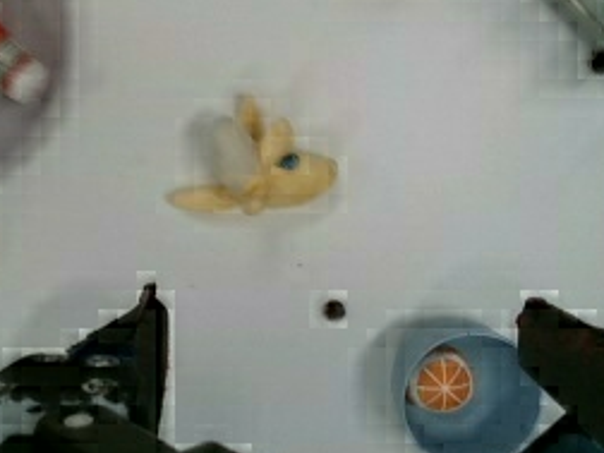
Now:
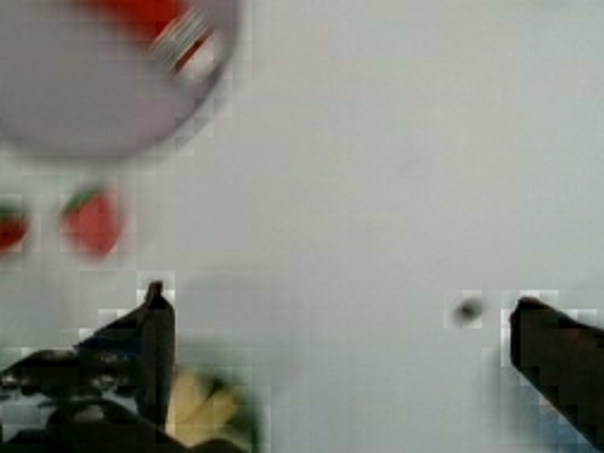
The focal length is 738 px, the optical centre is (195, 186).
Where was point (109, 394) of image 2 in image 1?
on the gripper
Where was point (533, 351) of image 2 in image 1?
on the gripper
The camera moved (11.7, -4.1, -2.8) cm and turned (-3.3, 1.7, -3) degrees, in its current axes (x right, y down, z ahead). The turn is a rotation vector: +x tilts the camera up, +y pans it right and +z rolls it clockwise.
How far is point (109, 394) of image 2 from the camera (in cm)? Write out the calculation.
Same point in image 1: it moves with the camera, so can't triangulate
Depth ≈ 11.1 cm
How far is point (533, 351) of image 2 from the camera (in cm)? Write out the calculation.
Same point in image 1: it moves with the camera, so can't triangulate
Depth ≈ 15.9 cm
